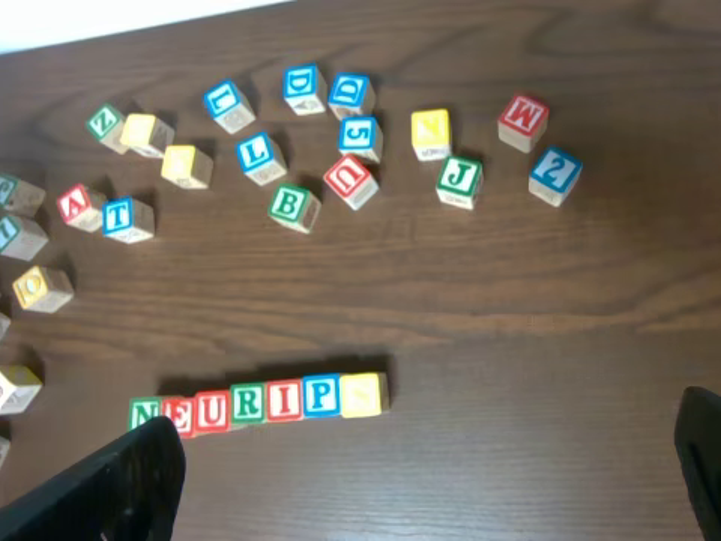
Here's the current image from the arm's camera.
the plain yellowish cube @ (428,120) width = 0.031 meters
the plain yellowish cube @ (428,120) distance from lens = 0.399 meters
